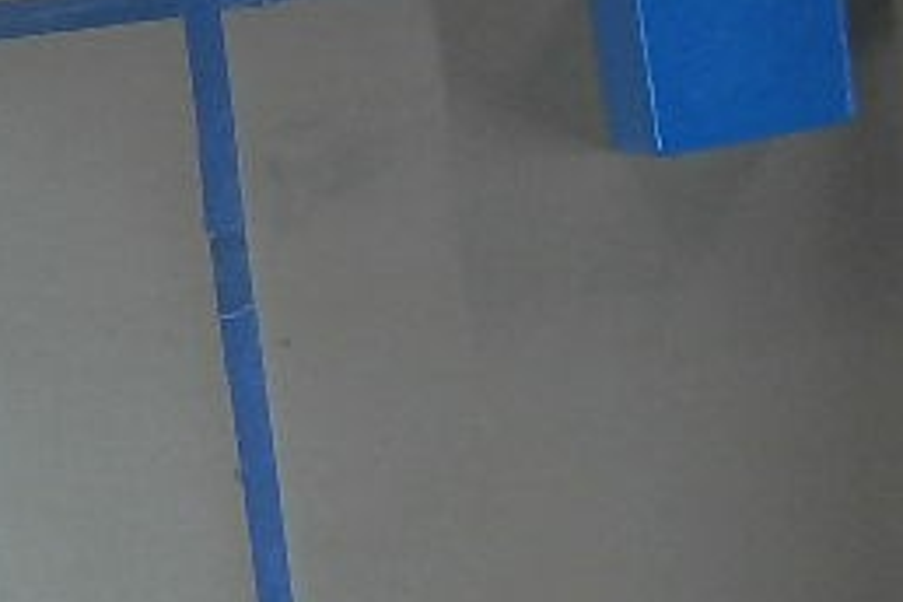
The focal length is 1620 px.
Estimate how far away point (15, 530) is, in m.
0.458
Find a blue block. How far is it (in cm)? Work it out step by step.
Pixel: (722, 33)
Edge pixels: (601, 60), (845, 14)
Size in the image = √((845 − 601)² + (60 − 14)²) = 248 px
Actual size ≈ 6.0 cm
Distance = focal length × actual size / size in the image = 1620 × 6.0 / 248 = 39.2 cm
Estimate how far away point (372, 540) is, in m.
0.462
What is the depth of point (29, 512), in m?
0.457
